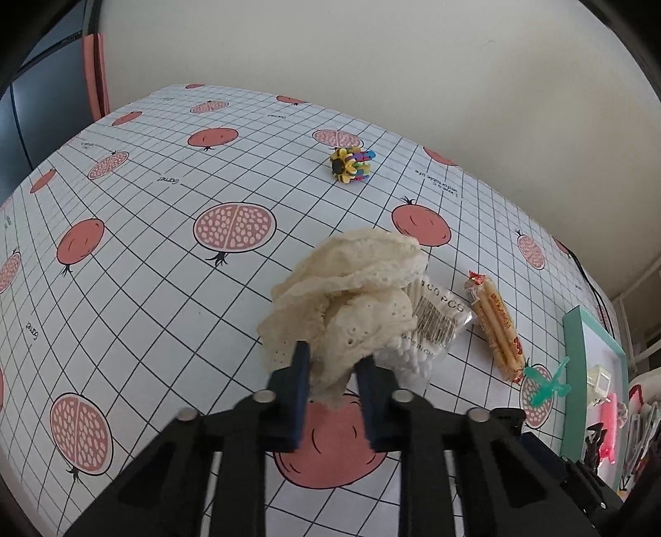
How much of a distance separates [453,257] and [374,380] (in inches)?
7.46

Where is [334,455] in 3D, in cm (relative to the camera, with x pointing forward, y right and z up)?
(12.5, 0.3, -10.1)

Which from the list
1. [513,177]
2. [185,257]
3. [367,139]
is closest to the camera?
[185,257]

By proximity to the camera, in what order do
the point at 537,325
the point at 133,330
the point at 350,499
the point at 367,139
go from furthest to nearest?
1. the point at 367,139
2. the point at 537,325
3. the point at 133,330
4. the point at 350,499

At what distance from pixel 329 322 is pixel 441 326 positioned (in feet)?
0.275

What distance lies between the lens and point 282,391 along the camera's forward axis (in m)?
0.082

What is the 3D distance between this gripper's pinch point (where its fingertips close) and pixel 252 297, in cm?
7.1

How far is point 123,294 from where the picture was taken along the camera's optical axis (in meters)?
0.148

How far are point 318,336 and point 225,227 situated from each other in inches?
5.37

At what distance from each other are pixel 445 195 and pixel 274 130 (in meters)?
0.249

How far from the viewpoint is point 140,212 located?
0.624 ft

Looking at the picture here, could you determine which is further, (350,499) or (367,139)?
(367,139)

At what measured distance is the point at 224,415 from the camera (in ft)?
0.224

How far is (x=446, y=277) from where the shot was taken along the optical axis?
0.215m

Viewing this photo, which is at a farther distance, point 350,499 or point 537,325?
point 537,325

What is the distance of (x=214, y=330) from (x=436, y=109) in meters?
0.498

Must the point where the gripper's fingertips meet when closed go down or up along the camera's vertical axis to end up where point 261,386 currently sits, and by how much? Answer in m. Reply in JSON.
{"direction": "down", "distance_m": 0.026}

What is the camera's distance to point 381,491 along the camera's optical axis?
0.115 meters

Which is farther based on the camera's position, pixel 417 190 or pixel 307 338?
pixel 417 190

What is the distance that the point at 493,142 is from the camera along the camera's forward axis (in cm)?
34.9

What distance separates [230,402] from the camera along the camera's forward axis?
0.130 metres

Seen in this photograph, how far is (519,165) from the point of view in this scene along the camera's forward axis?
35.1cm

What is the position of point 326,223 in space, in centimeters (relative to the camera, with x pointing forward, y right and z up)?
(22.0, -0.3, 5.3)

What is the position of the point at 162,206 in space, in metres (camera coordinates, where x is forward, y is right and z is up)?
(0.199, -0.160, 0.075)

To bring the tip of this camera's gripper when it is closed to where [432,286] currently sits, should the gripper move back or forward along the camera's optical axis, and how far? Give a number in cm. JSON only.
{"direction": "forward", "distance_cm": 3.9}

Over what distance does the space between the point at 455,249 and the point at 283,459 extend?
24.0cm

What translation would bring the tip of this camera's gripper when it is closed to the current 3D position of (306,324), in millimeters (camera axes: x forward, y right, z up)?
(-8, -11, 15)
